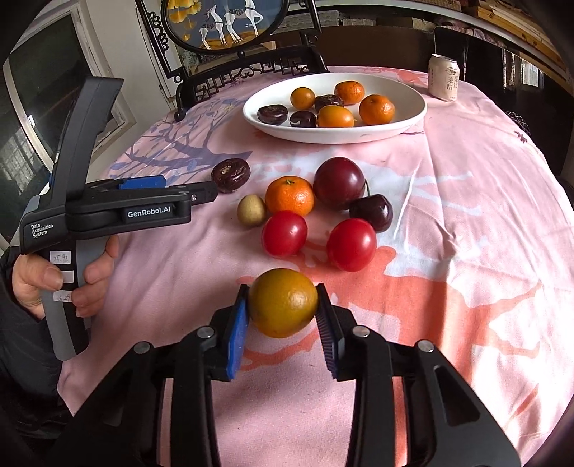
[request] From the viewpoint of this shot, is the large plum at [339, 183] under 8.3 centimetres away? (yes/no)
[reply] no
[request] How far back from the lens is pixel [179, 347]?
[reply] 6.6 centimetres
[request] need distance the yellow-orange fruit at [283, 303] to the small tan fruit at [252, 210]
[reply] 8.7 centimetres
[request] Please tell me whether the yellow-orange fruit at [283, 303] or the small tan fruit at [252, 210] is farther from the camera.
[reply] the small tan fruit
